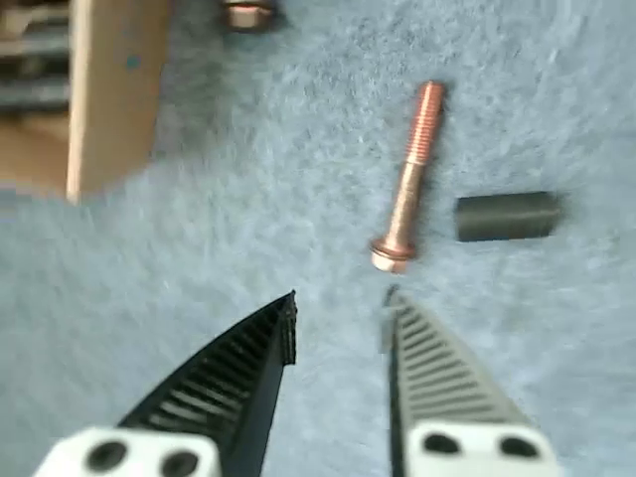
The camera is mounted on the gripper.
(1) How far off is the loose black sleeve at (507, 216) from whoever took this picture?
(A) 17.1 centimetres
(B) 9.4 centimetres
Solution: (A)
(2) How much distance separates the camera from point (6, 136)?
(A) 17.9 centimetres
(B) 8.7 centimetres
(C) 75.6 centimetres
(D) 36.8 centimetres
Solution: (A)
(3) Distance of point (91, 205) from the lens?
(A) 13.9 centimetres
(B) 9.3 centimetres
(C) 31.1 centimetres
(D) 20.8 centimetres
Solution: (D)
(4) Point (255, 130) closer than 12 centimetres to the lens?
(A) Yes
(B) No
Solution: (B)
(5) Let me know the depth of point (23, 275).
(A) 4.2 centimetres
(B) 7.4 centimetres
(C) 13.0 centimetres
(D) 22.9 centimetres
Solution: (D)
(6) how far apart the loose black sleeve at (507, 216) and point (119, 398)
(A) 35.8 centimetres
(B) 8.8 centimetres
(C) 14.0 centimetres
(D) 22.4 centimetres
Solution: (D)
